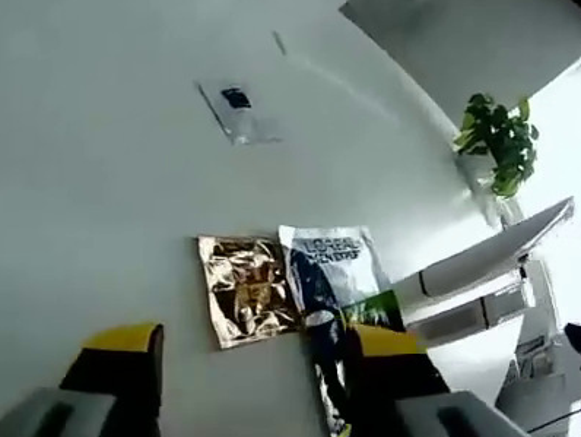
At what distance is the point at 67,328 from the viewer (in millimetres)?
101

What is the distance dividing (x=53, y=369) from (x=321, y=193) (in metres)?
0.235

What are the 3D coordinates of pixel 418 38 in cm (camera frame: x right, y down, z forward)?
(134.7, -175.6, 254.1)

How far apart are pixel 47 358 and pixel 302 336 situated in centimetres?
14.5

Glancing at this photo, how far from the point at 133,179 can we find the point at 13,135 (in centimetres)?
7.6

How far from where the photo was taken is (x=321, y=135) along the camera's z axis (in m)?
0.319

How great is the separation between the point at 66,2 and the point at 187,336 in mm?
273

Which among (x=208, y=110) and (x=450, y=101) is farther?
(x=450, y=101)

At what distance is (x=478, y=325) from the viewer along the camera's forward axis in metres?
0.208

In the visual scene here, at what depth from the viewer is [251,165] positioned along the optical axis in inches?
8.81

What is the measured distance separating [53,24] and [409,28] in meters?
3.368

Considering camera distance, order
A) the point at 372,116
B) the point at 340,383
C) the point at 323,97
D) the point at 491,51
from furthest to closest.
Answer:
the point at 491,51 → the point at 372,116 → the point at 323,97 → the point at 340,383

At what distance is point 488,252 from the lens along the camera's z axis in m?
0.214

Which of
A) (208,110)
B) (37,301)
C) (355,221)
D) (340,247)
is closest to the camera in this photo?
(37,301)

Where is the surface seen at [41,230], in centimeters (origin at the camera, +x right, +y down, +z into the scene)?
(-11.3, 0.8, 10.8)

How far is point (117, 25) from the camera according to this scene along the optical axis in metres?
0.187

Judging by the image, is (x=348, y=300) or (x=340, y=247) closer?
(x=348, y=300)

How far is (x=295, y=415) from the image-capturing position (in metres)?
0.156

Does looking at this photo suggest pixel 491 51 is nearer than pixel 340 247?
No

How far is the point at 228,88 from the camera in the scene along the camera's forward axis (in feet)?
0.810

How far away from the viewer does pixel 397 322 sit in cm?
24.8

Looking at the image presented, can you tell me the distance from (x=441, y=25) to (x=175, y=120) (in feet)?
10.600

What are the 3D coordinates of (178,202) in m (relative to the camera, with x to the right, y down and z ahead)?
(-0.064, -0.009, 0.168)
